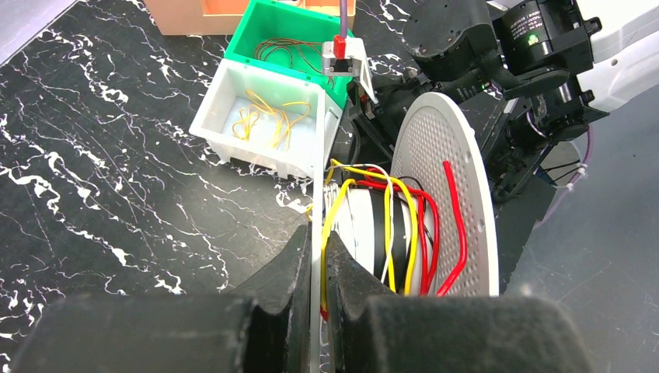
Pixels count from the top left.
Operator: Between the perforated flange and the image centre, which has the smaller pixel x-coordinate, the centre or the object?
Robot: the centre
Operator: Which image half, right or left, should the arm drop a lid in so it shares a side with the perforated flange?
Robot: right
